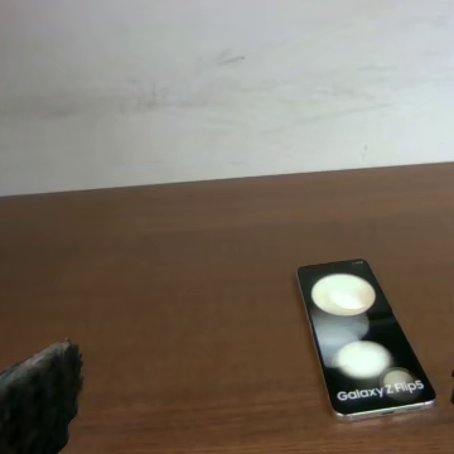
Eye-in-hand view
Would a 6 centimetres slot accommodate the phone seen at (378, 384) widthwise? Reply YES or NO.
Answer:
NO
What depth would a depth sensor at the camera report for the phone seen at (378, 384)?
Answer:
approx. 28.2 centimetres
